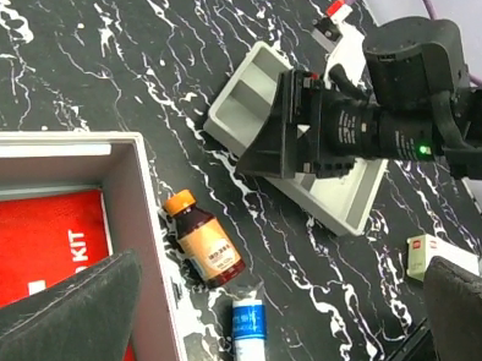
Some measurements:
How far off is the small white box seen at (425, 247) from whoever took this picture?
The depth is 65.6 cm.
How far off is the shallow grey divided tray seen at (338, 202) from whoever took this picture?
The depth is 62.4 cm.
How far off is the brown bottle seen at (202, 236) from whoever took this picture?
The depth is 46.3 cm.
